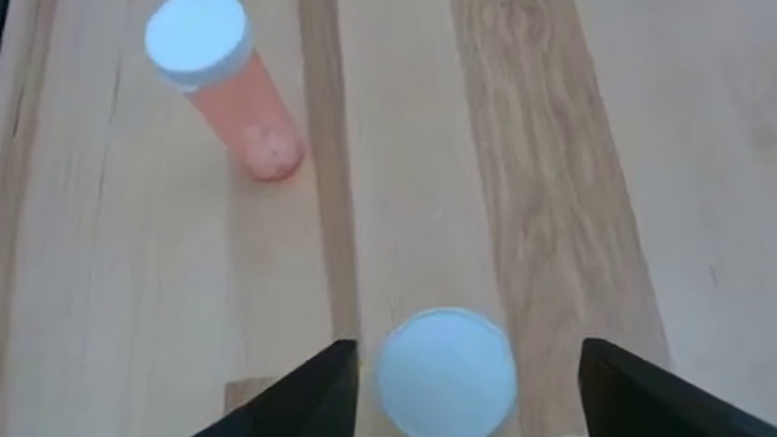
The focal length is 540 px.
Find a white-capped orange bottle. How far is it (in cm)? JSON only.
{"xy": [197, 34], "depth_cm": 13.3}
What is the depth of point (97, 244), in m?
0.185
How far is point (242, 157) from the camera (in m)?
0.175
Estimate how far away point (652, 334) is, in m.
0.159
